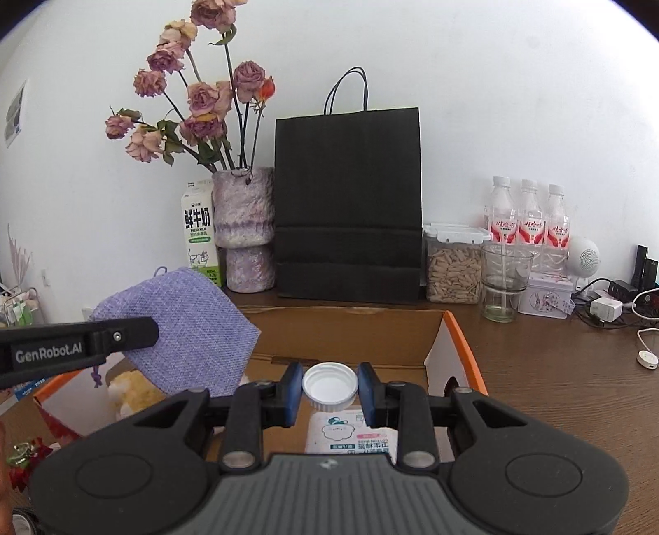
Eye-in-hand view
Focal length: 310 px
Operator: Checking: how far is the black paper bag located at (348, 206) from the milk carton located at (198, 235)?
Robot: 32.5 cm.
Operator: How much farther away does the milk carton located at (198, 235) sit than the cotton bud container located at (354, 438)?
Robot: 41.2 cm.
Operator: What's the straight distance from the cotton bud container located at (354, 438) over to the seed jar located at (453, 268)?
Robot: 37.9 cm.
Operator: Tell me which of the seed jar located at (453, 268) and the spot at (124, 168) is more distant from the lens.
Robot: The spot at (124, 168).
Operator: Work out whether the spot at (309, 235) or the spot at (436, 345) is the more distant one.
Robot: The spot at (309, 235).
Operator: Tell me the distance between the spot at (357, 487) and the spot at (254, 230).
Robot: 54.0 cm.
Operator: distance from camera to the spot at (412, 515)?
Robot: 4.0 cm.
